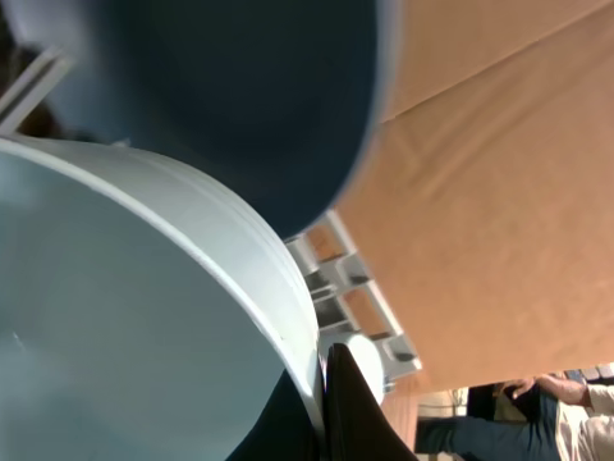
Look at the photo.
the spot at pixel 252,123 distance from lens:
8.9 in
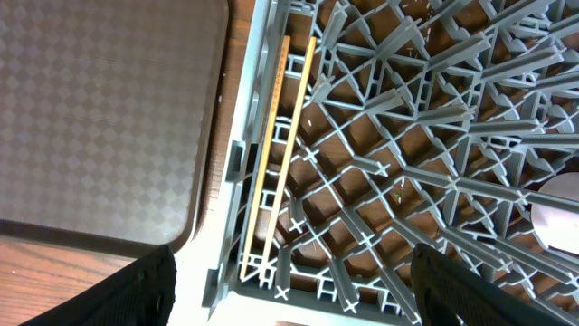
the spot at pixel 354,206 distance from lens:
11.7 in
